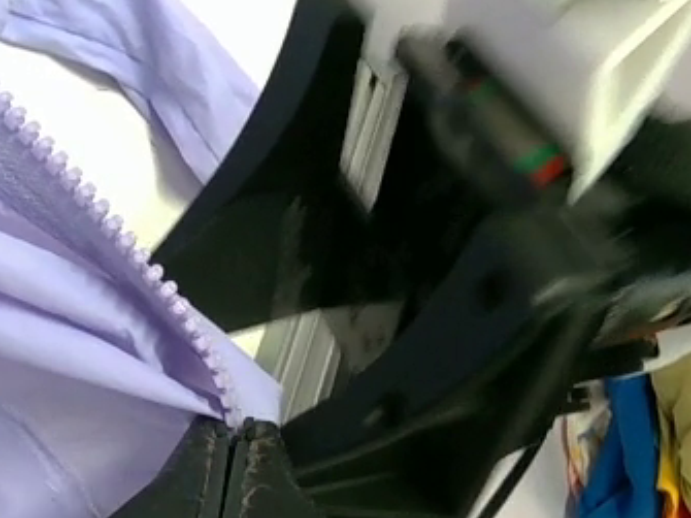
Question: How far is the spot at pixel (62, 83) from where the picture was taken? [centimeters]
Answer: 36.4 centimeters

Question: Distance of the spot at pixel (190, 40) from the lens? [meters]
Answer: 0.395 meters

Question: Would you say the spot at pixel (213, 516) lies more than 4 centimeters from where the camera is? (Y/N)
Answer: Y

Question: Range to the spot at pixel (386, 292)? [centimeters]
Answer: 20.3 centimeters

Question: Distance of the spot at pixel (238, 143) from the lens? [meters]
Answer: 0.209 meters

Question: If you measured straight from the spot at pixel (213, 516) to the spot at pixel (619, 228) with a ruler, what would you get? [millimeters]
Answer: 127 millimeters

